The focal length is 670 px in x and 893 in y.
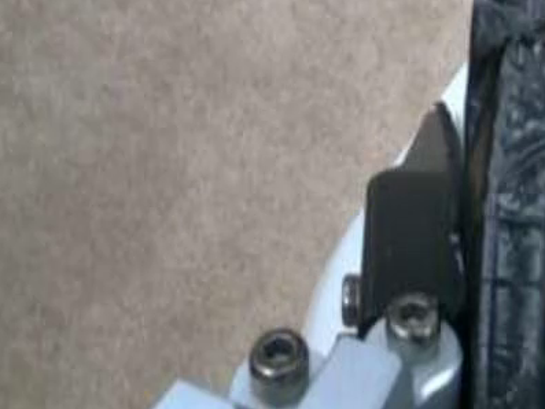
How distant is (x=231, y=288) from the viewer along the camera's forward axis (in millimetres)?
493

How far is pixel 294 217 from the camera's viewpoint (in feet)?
1.706

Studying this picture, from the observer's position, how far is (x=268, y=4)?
602mm

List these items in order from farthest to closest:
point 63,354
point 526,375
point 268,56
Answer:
point 268,56, point 63,354, point 526,375

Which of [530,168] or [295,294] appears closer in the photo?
[530,168]

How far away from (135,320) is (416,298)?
0.404m

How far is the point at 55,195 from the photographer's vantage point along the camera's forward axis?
0.512 m

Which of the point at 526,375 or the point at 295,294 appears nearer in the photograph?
the point at 526,375

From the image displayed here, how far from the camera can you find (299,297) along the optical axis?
495 mm

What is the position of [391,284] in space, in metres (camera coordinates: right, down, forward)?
(0.017, 0.009, 0.096)

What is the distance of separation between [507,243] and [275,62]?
19.62 inches

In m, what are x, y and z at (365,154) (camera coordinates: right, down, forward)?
(0.077, -0.031, 0.549)

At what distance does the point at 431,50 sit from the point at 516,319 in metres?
0.537

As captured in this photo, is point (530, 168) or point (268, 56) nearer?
point (530, 168)

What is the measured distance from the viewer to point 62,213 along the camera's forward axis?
50.6cm

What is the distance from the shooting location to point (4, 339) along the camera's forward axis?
18.43 inches

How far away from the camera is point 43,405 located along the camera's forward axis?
453 millimetres

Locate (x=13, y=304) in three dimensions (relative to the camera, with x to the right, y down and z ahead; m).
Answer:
(-0.162, 0.047, 0.478)

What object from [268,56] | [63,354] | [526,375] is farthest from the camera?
[268,56]

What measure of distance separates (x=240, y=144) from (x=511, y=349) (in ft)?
1.518

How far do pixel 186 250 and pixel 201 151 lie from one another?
6.4 cm

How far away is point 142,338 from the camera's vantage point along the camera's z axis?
47.5cm

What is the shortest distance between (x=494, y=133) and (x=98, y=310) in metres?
0.416
